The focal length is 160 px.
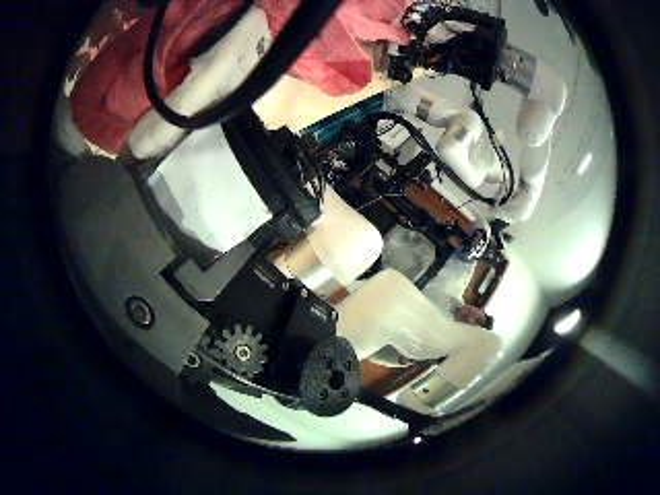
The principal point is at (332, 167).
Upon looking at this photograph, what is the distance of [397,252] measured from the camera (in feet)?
2.134

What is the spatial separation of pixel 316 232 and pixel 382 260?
596 mm

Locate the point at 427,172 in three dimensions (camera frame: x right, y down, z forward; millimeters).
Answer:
(211, 11, 312)

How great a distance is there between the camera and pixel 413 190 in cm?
156.0

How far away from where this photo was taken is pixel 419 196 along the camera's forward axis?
59.32 inches

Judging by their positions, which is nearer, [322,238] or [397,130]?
[322,238]

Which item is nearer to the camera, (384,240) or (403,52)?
(403,52)

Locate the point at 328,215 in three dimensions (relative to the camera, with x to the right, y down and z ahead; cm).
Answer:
(-0.5, 7.1, 22.3)

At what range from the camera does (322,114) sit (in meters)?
0.342

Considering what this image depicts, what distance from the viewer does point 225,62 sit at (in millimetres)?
163

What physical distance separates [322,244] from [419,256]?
694mm

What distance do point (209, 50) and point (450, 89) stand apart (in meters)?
1.379

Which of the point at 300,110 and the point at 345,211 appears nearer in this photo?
the point at 345,211

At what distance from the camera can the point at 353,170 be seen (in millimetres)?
761

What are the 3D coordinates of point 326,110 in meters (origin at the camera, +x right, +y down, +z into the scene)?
(-0.013, -0.129, 0.341)

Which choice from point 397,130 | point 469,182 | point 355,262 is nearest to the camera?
point 355,262

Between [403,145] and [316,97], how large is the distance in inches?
44.77

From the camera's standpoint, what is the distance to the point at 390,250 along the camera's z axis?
2.157 feet

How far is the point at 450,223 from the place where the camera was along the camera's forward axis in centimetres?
57.0

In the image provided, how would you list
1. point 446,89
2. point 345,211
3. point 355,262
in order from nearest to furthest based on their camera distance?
point 355,262
point 345,211
point 446,89

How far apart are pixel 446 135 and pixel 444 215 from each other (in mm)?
1409

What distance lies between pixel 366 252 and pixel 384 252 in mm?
573

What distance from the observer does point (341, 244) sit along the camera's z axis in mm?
196
